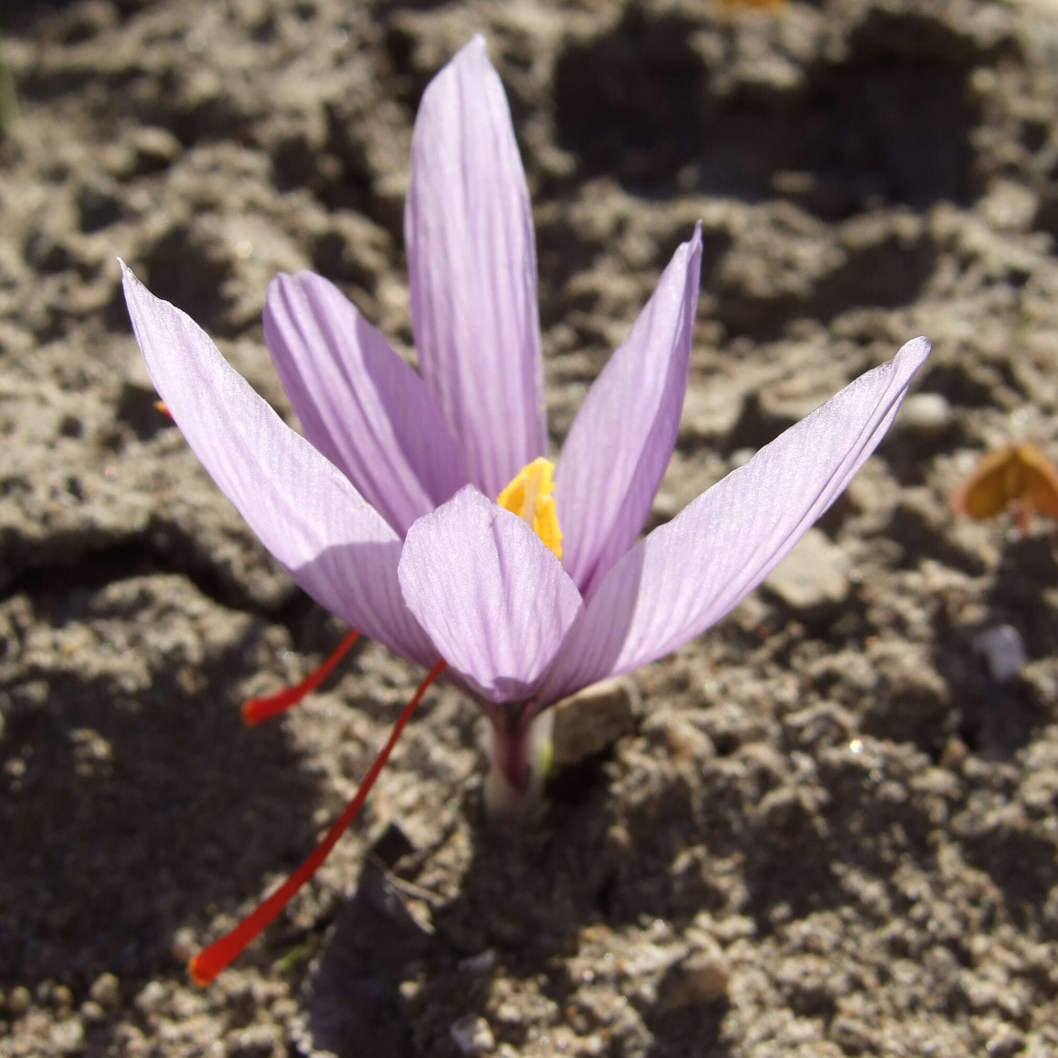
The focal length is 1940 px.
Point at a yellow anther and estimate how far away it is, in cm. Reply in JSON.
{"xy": [536, 503], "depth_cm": 11.6}
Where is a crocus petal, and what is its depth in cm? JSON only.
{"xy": [474, 272], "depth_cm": 12.2}
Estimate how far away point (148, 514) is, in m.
0.146
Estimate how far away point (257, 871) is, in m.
0.132
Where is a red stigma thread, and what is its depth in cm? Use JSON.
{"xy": [312, 865], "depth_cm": 11.9}
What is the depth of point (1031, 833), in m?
0.135
